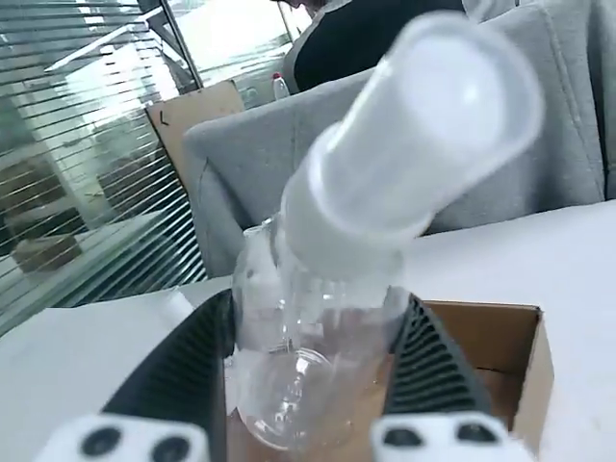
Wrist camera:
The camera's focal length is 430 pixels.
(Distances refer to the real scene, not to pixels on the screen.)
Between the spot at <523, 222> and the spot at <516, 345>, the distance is 19 cm.
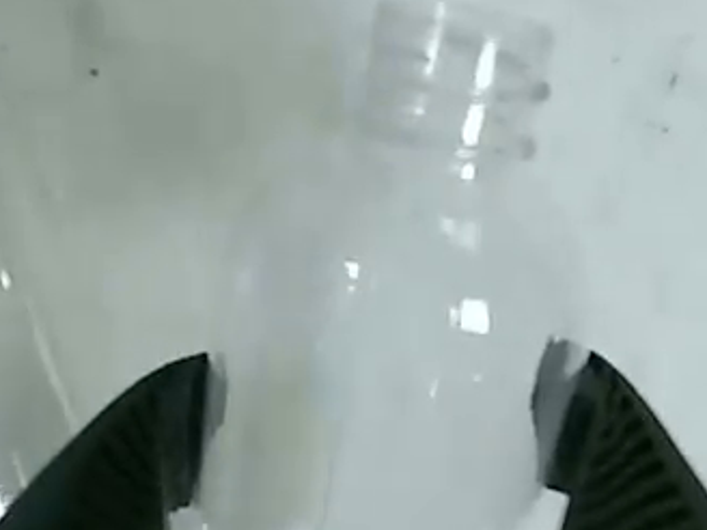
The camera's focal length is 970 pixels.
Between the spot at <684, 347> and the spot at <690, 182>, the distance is 3 cm.
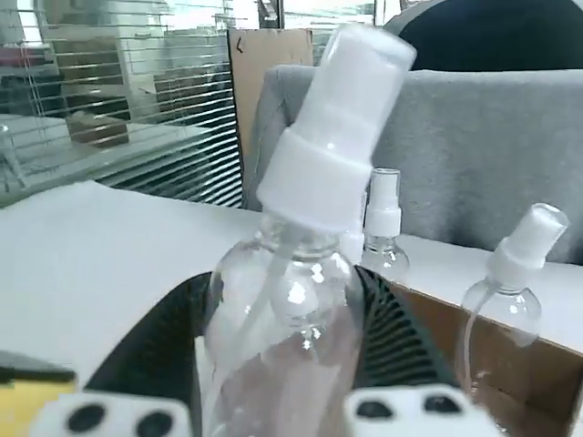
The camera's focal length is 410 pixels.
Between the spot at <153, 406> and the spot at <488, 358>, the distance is 23 cm.
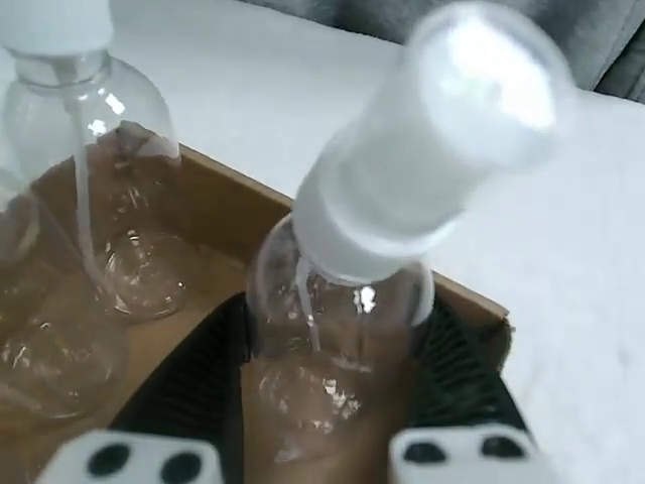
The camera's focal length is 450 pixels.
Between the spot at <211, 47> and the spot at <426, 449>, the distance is 25 cm.
